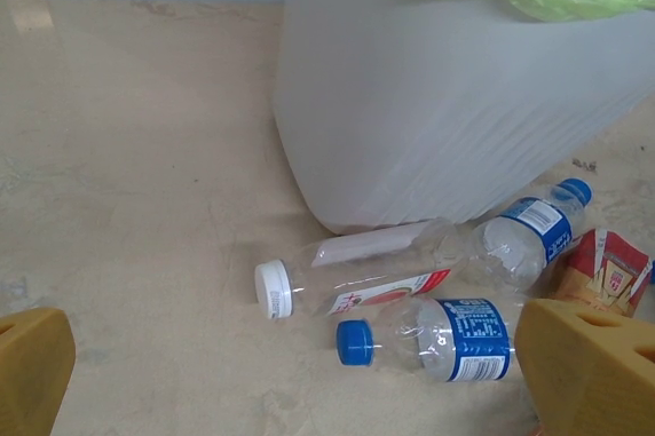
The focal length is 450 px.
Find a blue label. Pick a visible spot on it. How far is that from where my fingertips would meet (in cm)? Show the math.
Where the fingertips would meet: at (290, 323), depth ≈ 9.4 cm
Blue label: at (478, 324), depth ≈ 30.9 cm
Ahead = object depth − fingertip depth = 30.9 − 9.4 = 21.5 cm
Right of the fingertips ≈ 13.3 cm
Down from the fingertips ≈ 8.0 cm
Distance = √(ahead² + right² + down²) = √(21.5² + 13.3² + 8.0²) = 26.5 cm
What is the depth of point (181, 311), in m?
0.337
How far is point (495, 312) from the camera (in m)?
0.320
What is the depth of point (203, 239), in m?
0.374
